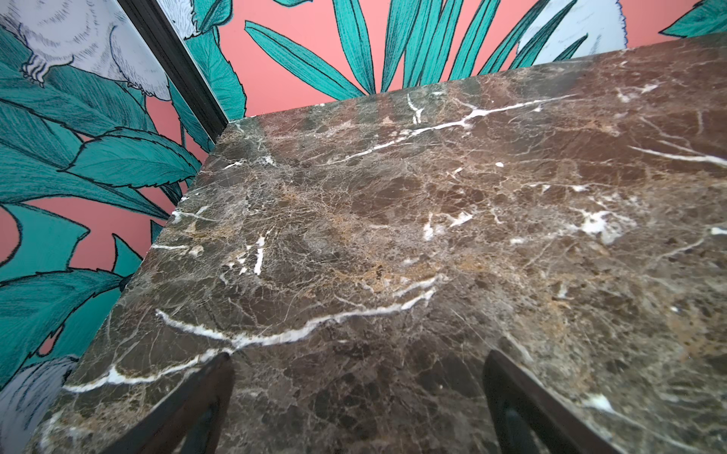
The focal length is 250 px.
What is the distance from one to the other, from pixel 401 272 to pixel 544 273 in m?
0.095

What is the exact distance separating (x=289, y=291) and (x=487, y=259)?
15.2 centimetres

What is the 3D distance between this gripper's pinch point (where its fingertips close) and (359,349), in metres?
0.078

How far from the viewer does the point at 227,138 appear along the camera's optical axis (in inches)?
15.04

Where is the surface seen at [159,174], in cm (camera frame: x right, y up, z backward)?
(-27.1, 5.7, -35.1)

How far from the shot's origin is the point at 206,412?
78mm

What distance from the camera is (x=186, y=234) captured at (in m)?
0.269

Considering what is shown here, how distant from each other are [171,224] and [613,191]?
0.416 meters

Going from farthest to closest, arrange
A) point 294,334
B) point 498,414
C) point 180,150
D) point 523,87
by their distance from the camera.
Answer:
point 180,150 > point 523,87 > point 294,334 > point 498,414

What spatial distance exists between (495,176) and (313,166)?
188 millimetres

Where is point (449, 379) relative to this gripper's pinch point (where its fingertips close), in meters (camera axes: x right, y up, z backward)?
(0.055, -0.036, -0.052)

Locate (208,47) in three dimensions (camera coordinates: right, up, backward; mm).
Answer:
(-217, 236, -375)

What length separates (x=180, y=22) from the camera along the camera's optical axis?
0.354 meters

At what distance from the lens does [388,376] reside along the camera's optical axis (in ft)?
0.505

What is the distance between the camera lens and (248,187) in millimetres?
297

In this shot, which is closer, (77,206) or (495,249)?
(495,249)

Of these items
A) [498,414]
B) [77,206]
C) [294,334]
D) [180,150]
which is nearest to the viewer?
[498,414]

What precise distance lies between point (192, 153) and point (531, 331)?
482mm

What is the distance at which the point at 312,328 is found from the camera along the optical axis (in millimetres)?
181

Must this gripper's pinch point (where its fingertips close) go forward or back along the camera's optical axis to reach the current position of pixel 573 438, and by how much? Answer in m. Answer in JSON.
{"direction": "back", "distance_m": 0.034}

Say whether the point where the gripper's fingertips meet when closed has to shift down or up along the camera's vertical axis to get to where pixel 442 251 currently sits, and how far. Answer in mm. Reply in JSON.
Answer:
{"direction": "up", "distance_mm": 27}

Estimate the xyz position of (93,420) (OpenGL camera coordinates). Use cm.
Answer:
(-17.8, -12.9, -17.3)

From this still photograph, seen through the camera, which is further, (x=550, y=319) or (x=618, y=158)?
(x=618, y=158)

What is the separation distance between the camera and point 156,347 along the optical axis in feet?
0.645

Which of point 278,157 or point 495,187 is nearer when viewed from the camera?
point 495,187

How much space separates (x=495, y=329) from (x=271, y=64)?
0.421 meters

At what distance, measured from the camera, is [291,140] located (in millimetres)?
341
